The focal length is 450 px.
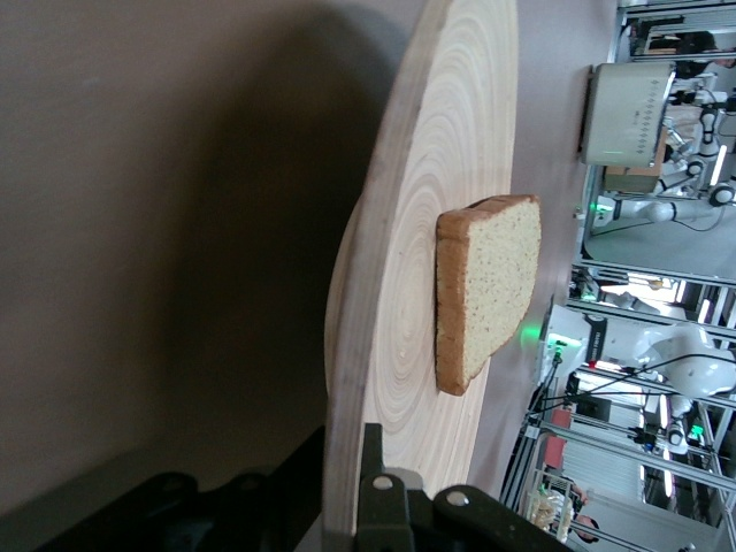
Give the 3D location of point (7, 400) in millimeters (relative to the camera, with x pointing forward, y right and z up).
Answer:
(100, -82, -27)

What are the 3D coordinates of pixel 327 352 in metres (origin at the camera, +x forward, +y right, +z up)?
(0.144, -0.014, -0.023)

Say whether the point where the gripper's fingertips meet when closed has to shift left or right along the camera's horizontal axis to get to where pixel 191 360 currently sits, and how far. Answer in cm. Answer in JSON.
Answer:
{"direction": "left", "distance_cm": 4.8}

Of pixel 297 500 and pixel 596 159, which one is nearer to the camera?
pixel 297 500

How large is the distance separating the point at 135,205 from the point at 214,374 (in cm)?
6.5

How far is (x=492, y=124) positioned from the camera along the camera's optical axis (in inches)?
10.54

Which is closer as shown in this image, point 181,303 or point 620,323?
point 181,303

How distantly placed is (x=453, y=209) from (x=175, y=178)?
15.2 centimetres

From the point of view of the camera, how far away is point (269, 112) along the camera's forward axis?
0.16 meters

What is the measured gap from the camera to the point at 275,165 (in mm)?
165

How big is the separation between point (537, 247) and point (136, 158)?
28.1cm

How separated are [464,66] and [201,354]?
16.7 centimetres

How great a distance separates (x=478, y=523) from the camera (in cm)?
9.9

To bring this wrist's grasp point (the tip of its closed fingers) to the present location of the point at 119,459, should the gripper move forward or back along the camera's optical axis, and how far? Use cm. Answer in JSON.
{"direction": "back", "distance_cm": 3.7}

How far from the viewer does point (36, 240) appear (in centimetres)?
9.9

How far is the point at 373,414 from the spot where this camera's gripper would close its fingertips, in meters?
0.03

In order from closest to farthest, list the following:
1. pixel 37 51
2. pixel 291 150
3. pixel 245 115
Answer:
pixel 37 51
pixel 245 115
pixel 291 150

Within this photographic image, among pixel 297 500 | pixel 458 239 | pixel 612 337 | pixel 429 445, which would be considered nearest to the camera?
pixel 297 500

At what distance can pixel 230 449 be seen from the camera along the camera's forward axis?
170mm

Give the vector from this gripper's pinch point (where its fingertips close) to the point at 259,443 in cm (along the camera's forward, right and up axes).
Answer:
(2.1, -3.6, -0.5)

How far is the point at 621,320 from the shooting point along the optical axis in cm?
115.8

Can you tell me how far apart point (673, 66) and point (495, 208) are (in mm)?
1069

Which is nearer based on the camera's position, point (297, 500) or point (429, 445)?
point (297, 500)

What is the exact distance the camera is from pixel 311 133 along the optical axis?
7.06 inches

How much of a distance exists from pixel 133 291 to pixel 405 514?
9.2 centimetres

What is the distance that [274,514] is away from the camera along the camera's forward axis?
0.10 meters

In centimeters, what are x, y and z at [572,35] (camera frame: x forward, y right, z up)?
(76.2, 34.6, 42.5)
